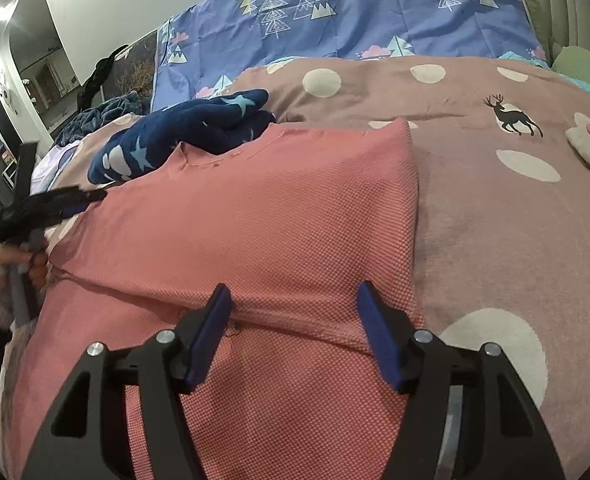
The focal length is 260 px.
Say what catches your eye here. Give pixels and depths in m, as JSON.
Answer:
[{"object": "blue patterned sheet", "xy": [355, 13], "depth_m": 0.536}, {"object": "salmon-pink knit garment", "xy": [276, 224], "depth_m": 0.146}]

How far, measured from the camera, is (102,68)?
77.5 cm

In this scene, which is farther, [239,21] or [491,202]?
[239,21]

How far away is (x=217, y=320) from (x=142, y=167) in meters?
0.350

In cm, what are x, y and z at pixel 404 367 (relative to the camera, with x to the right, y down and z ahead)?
(3.4, 4.0, 6.7)

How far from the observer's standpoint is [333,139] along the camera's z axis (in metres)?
0.203

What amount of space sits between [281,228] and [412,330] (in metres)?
0.089

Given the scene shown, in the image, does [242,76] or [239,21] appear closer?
[242,76]

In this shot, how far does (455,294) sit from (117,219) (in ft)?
0.958

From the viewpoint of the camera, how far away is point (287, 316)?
111 millimetres

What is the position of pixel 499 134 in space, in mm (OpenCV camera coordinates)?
(269, -132, 231)

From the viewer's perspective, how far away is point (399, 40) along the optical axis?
53.5cm

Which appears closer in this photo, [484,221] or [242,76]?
[484,221]

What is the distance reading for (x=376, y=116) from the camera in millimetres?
335

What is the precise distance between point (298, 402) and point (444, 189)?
14.0 centimetres

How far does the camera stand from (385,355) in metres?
0.077

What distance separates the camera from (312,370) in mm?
95

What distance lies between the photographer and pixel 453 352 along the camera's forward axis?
69 millimetres
